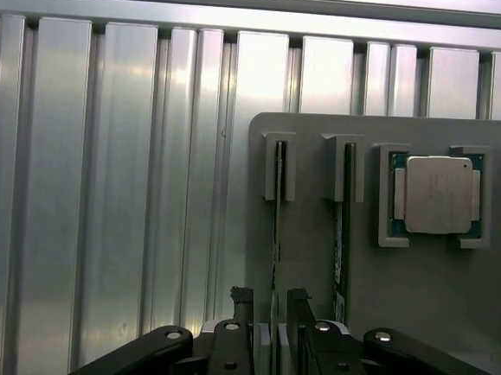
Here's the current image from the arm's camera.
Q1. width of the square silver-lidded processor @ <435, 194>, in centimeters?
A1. ~3.8cm.

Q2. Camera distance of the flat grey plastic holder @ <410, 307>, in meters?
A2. ~0.200m.

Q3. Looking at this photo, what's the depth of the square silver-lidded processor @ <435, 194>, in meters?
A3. ~0.188m.

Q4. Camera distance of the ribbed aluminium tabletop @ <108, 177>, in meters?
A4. ~0.203m.

